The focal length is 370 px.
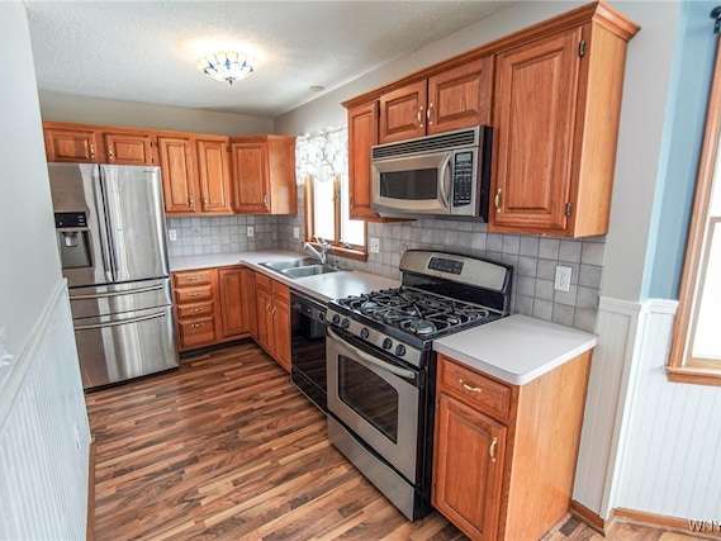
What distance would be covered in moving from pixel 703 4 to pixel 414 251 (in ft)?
5.50

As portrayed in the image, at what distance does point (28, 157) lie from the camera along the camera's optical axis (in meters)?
1.52

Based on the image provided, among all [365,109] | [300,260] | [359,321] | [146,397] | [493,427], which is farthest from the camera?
[300,260]

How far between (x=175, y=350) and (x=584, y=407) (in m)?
3.16

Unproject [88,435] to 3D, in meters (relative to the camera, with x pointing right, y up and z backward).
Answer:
(-1.66, -1.01, -2.26)

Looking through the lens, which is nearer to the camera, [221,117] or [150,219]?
[150,219]

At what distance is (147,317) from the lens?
3.19 m

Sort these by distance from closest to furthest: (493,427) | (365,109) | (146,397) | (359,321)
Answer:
(493,427) → (359,321) → (365,109) → (146,397)

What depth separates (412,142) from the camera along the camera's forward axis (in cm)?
202

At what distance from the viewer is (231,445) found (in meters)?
2.35

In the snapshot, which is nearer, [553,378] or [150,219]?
[553,378]

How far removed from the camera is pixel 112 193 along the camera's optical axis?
289 cm

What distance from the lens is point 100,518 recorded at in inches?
71.8

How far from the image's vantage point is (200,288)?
140 inches

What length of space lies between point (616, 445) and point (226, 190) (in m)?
3.82

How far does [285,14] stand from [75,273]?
242 cm

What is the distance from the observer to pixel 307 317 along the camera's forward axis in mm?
2623

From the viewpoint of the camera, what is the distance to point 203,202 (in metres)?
3.85

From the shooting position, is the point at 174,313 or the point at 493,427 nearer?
the point at 493,427

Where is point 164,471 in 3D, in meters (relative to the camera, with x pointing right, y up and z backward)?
(-1.13, -1.16, -2.14)

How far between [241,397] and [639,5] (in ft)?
10.6

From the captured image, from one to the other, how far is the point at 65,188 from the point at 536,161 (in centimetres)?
316

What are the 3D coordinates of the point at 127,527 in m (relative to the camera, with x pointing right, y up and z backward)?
(-1.12, -1.23, -1.77)
